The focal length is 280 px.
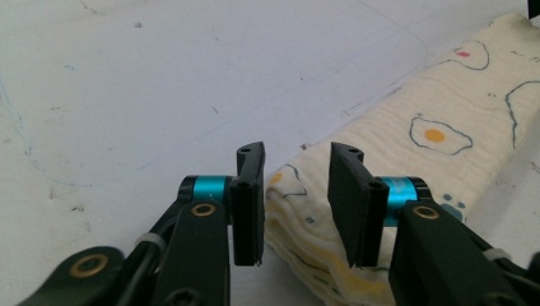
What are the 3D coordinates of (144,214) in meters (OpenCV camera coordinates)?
(-0.057, 0.028, 0.126)

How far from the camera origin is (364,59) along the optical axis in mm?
215

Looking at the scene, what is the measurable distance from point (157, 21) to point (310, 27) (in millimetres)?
122

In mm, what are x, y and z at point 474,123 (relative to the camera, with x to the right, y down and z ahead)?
(112, -16, 150)

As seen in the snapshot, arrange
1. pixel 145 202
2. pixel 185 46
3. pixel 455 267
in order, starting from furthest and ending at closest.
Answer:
1. pixel 185 46
2. pixel 145 202
3. pixel 455 267

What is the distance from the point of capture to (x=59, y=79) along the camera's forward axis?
165 millimetres

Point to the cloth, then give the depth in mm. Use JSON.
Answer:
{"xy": [446, 120], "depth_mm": 151}

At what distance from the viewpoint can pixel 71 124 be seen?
148 millimetres

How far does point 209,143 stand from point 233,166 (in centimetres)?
2.0

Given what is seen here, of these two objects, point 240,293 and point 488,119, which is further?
point 488,119

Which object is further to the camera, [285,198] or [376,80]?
[376,80]

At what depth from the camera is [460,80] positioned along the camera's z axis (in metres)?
0.177

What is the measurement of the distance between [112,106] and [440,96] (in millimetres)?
193

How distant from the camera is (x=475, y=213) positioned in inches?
5.83

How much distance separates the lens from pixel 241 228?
0.246ft

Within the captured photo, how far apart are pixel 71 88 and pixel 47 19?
0.254ft

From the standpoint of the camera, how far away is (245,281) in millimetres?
115

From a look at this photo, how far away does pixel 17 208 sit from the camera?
12.0 centimetres
